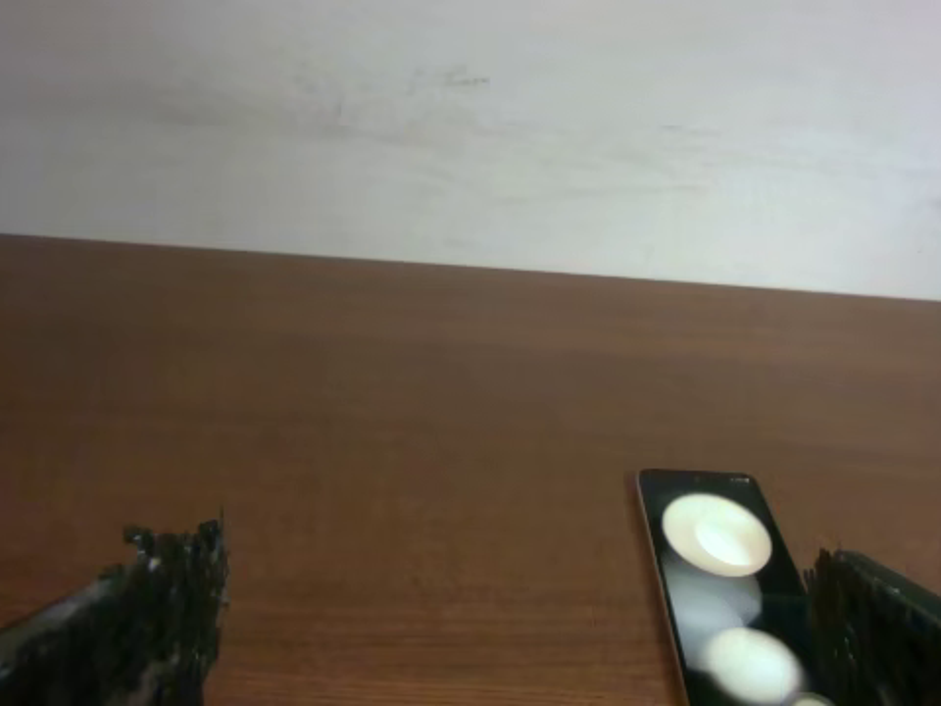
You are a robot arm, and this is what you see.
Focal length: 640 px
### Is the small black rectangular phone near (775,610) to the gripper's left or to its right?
Right.

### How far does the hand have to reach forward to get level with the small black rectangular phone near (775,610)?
Roughly 14.5 centimeters ahead of the tips.

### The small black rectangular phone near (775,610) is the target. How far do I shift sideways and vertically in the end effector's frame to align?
You'd move 11.6 centimeters right and 16.9 centimeters down.

